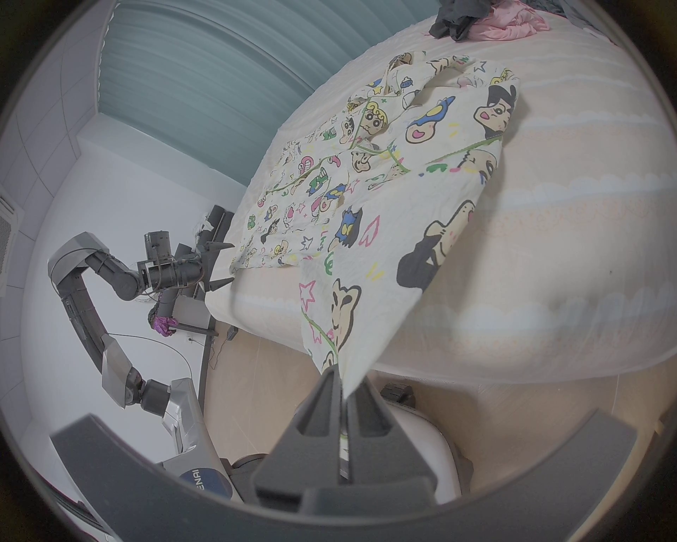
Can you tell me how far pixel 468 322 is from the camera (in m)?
0.090

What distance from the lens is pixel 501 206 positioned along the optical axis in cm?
9.2

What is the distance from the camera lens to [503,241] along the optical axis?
0.285ft

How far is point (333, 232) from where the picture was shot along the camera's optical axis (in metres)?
0.175

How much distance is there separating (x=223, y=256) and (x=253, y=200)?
0.868 ft

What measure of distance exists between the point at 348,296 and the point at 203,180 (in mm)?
2773

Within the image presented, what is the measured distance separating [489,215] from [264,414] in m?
1.431

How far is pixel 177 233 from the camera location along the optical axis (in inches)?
71.47

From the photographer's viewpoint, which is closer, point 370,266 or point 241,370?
point 370,266

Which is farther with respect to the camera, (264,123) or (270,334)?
(264,123)

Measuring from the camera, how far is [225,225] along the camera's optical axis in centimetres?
209.2

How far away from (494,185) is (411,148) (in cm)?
7.6

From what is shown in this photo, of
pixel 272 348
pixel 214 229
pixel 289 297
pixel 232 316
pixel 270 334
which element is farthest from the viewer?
pixel 214 229

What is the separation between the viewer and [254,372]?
1.180 metres

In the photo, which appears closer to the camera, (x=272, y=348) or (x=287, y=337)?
(x=287, y=337)

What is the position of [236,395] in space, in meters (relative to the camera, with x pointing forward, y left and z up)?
(1.260, 0.875, -1.068)

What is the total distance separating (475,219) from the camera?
103 mm

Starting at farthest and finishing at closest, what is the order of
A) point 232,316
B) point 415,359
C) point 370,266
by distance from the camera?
point 232,316 > point 415,359 > point 370,266

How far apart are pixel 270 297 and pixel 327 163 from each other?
23.0 centimetres

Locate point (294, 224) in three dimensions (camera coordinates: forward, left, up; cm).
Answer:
(28.1, 6.9, 7.4)

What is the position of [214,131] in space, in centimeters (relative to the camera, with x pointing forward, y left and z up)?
(142.8, 134.1, 151.6)

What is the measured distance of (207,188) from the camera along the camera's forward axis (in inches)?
76.16

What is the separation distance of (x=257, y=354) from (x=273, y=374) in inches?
11.33
